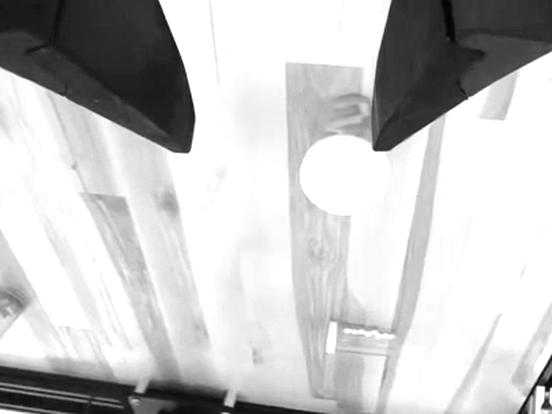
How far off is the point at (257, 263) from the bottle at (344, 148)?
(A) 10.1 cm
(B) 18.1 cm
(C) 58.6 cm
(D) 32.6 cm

B

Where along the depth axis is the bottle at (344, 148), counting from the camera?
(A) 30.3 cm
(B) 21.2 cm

B

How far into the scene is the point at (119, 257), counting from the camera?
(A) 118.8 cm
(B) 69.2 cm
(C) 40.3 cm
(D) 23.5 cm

C

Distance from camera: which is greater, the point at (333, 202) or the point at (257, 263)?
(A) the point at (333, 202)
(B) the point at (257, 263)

B

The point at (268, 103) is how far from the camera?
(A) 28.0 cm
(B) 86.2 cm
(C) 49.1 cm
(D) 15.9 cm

A

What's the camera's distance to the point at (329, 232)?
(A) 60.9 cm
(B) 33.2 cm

B

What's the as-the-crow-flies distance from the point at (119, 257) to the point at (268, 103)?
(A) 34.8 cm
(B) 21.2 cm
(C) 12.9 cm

B

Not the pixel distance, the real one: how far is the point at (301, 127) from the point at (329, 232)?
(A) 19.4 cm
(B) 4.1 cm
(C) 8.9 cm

C

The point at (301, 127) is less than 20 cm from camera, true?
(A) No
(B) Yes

A

